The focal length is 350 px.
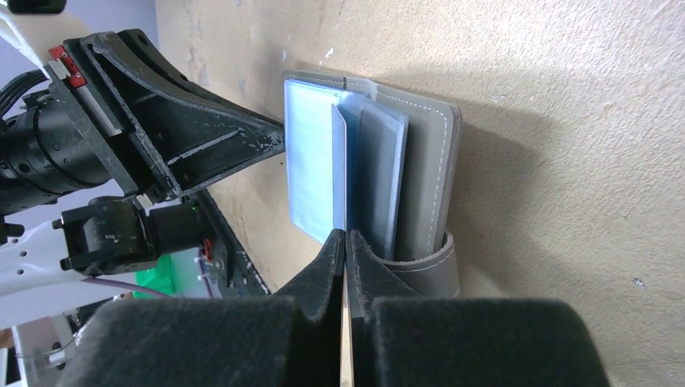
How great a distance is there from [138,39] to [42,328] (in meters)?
1.206

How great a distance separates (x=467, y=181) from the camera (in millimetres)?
141

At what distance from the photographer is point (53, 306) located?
87.8 cm

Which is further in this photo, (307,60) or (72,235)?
(72,235)

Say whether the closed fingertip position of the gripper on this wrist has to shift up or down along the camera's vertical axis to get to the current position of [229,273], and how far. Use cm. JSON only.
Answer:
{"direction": "down", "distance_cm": 7.5}

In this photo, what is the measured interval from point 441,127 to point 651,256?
70mm

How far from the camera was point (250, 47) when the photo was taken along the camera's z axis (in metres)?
0.277

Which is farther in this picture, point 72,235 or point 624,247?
point 72,235

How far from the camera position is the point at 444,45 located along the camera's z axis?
0.136 meters

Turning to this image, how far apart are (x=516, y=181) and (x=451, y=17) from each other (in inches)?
2.61

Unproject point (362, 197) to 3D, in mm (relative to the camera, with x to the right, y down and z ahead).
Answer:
(6, -1, 158)

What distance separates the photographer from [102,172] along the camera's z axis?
220mm

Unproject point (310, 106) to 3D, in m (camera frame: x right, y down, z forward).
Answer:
(-0.021, -0.050, 0.190)

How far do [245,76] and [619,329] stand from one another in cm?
29.3

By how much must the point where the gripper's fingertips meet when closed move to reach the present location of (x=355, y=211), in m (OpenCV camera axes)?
(0.004, -0.010, 0.014)

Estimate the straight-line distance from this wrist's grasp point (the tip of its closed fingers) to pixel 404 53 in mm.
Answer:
84

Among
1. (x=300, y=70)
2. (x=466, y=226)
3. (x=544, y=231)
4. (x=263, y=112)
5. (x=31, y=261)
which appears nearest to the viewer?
(x=544, y=231)

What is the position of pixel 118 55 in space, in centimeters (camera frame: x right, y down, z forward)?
(-12.5, -7.9, 18.8)

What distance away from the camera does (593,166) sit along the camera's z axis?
0.341 ft

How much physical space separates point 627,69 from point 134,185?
0.767ft

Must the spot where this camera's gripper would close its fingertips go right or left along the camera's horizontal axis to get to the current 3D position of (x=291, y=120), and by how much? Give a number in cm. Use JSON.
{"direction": "left", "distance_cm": 3.3}

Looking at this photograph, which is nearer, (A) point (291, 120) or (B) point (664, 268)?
(B) point (664, 268)

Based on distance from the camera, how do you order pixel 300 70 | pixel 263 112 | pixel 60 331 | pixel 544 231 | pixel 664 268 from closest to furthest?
pixel 664 268 < pixel 544 231 < pixel 300 70 < pixel 263 112 < pixel 60 331

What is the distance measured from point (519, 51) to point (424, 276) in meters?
0.083

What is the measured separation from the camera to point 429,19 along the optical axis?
14.0 centimetres

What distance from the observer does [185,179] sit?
22.7cm

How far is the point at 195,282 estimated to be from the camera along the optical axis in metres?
0.578
